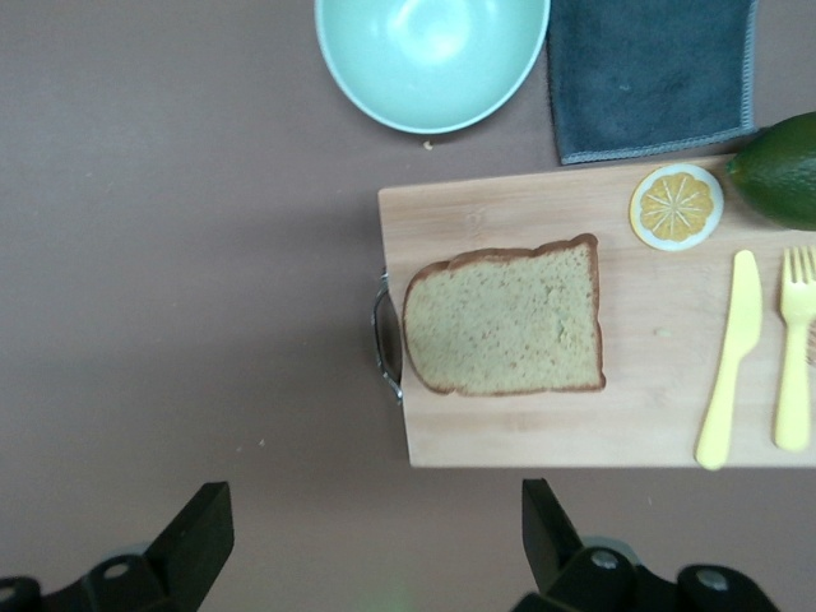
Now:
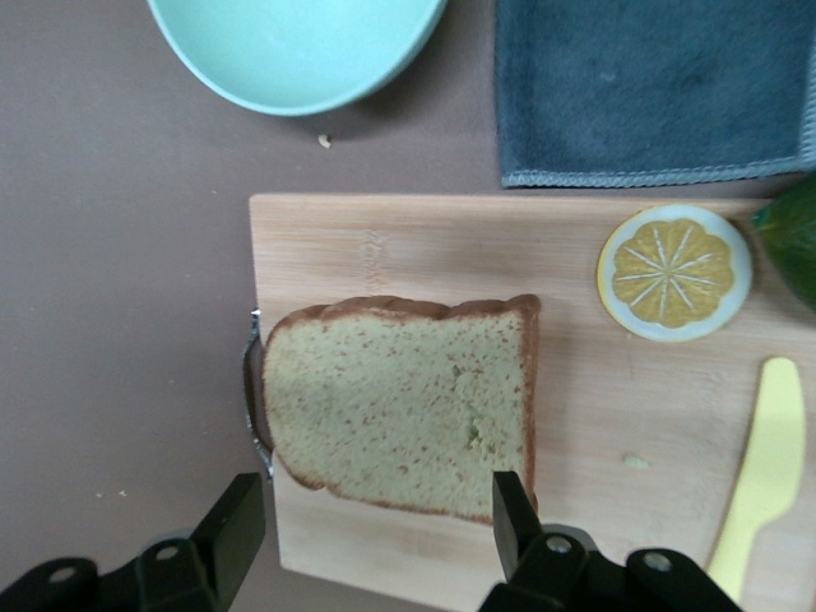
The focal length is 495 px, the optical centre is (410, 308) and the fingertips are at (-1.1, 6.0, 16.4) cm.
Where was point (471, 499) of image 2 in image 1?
[561, 376]
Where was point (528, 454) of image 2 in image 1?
[598, 337]
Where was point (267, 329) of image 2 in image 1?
[396, 285]
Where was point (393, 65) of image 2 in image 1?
[504, 100]
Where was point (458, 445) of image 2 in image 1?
[551, 340]
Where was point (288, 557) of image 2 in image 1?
[417, 457]
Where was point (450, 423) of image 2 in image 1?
[545, 326]
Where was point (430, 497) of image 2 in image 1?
[533, 381]
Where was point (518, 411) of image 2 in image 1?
[590, 309]
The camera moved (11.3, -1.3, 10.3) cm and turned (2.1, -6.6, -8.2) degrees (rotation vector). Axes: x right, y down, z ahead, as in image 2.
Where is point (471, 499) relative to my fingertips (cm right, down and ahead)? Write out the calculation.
Same point in image 1: (561, 376)
Lens distortion: small
Without the rotation = (561, 376) rotated by (-2.1, 6.6, 8.2) degrees = (614, 424)
Parallax in x = 614 - 471 = 143 px
Pixels from centre = 614 - 410 = 204 px
Depth = (focal length * move right - pixels from centre * move ahead) / parallax = (495 * 11.3 - 204 * 10.3) / 143 = (5593.5 - 2101.2) / 143 = 3492.3 / 143 = 24.4 cm
Right of the camera = (x - centre x) * depth / focal length = (471 - 410) * 24.4 / 495 = 3.0 cm
Down from the camera = (y - centre y) * depth / focal length = (499 - 308) * 24.4 / 495 = 9.4 cm
Offset = (right, down, depth) - fingertips = (3.0, 9.4, 24.4) - (-1.1, 6.0, 16.4) = (4.1, 3.4, 8.0) cm
Between the fingers? no
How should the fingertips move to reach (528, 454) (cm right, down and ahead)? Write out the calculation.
Same point in image 1: (598, 337)
Lens distortion: small
Without the rotation = (598, 337) rotated by (-2.1, 6.6, 8.2) degrees = (659, 389)
Parallax in x = 659 - 528 = 131 px
Pixels from centre = 659 - 410 = 249 px
Depth = (focal length * move right - pixels from centre * move ahead) / parallax = (495 * 11.3 - 249 * 10.3) / 131 = (5593.5 - 2564.7) / 131 = 3028.8 / 131 = 23.1 cm
Right of the camera = (x - centre x) * depth / focal length = (528 - 410) * 23.1 / 495 = 5.5 cm
Down from the camera = (y - centre y) * depth / focal length = (454 - 308) * 23.1 / 495 = 6.8 cm
Offset = (right, down, depth) - fingertips = (5.5, 6.8, 23.1) - (-1.1, 6.0, 16.4) = (6.6, 0.8, 6.7) cm
Between the fingers? no
